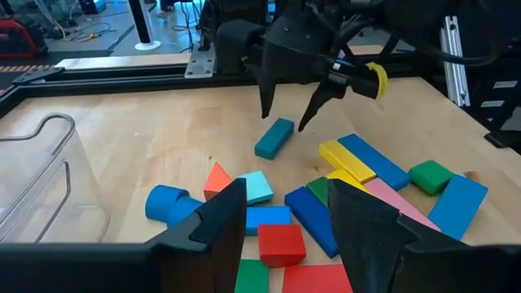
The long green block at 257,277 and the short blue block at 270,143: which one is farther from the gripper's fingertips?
The short blue block

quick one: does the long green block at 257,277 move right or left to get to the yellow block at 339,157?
Right

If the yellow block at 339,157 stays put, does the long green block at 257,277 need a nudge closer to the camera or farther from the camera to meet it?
Farther

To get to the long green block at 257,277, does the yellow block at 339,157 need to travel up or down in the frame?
Down

